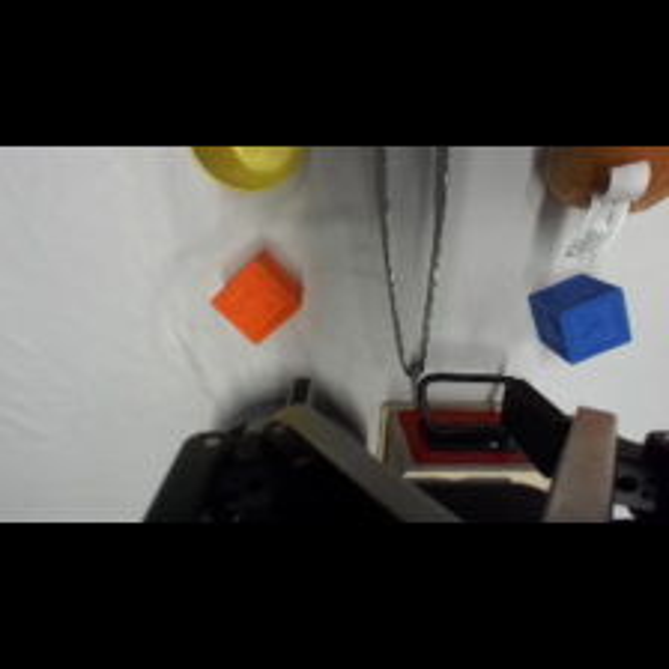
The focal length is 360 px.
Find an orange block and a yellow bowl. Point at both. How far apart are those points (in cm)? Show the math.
Orange block: at (264, 297), depth ≈ 31.1 cm
Yellow bowl: at (237, 168), depth ≈ 30.6 cm
Gap in the image plane ≈ 11.1 cm
Depth gap = 31.1 − 30.6 = 0.5 cm
Straight-line distance = √(gap in the image plane² + depth gap²) = √(11.1² + 0.5²) = 11.1 cm
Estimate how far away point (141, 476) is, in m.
0.438
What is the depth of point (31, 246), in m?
0.338
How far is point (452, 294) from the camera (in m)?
0.366
